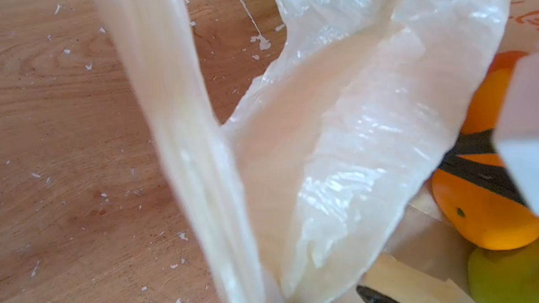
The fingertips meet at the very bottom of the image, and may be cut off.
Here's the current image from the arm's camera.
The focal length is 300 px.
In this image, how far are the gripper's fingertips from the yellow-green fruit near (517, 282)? About 199 mm from the yellow-green fruit near (517, 282).
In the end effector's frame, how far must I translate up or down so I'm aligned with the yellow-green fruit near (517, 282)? Move the gripper 94 mm down.
